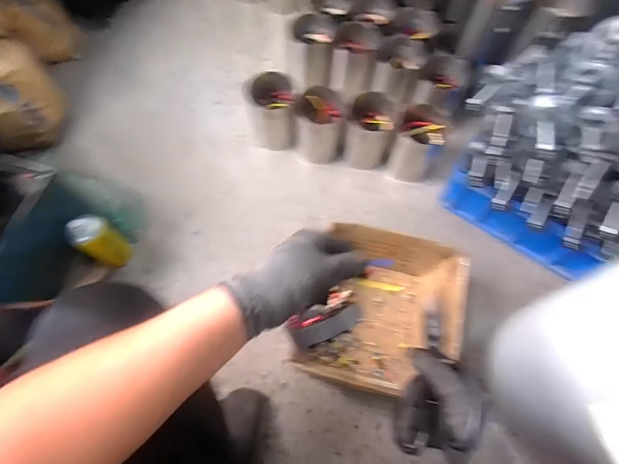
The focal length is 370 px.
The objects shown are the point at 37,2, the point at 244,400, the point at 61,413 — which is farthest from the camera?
the point at 37,2

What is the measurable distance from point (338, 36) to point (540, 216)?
65.8 cm

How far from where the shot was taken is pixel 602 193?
2.222ft

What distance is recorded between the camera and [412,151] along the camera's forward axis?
90.1 centimetres

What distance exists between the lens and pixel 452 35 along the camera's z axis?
100.8 cm

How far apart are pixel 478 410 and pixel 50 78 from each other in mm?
1219

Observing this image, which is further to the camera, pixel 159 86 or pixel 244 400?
pixel 159 86

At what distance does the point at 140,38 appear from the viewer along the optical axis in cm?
109.6

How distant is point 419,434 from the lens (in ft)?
1.31

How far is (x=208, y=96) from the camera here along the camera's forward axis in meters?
1.05

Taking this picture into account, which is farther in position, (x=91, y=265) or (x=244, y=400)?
(x=91, y=265)

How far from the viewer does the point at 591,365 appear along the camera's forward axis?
1.361 feet

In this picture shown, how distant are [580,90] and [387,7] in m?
0.62

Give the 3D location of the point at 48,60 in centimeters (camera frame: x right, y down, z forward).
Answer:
(-69.8, -45.8, 99.8)

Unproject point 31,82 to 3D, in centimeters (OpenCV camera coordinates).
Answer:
(-69.6, -37.4, 93.4)

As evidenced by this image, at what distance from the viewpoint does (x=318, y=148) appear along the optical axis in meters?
0.96

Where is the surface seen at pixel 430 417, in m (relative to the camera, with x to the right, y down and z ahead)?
(0.133, 0.205, 0.413)

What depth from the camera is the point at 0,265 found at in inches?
24.07

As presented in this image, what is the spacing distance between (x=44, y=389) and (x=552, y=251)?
0.92 metres

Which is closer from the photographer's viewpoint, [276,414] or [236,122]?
[276,414]

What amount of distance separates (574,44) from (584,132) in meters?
0.17

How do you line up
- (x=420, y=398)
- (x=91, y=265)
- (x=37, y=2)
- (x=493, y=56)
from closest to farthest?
(x=420, y=398), (x=91, y=265), (x=493, y=56), (x=37, y=2)

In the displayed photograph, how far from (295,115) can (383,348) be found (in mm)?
571
